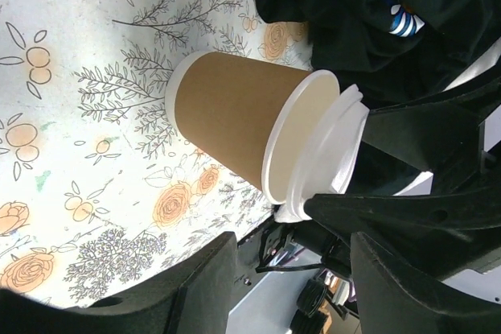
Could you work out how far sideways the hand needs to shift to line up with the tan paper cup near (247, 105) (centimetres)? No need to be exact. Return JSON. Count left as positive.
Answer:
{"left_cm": 3}
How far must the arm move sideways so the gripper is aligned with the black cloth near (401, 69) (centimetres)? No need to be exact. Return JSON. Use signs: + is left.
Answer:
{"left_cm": -11}
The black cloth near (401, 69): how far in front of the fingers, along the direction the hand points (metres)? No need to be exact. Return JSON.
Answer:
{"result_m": 0.24}
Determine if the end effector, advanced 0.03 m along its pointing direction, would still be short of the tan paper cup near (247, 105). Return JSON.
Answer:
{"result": true}
